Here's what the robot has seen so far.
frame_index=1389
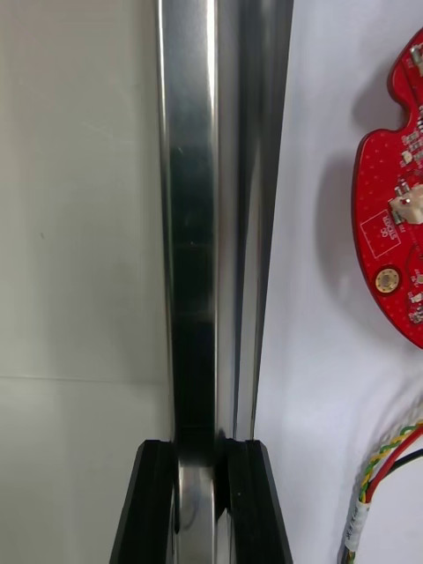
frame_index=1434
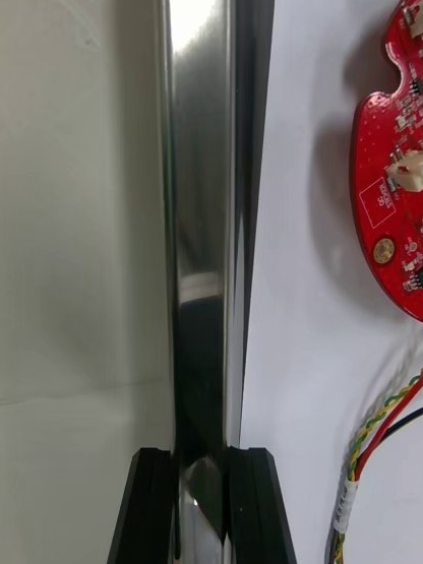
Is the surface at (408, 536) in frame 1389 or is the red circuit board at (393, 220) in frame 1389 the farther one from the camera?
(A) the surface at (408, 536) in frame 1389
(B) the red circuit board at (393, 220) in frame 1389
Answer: A
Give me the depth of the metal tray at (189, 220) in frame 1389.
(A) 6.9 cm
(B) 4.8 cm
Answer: A
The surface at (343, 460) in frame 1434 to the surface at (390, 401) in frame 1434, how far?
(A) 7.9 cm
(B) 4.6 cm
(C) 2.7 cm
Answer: C
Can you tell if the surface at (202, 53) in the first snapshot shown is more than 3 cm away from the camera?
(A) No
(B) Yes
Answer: B
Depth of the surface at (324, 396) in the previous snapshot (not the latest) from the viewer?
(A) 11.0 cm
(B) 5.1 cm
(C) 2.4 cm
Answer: A
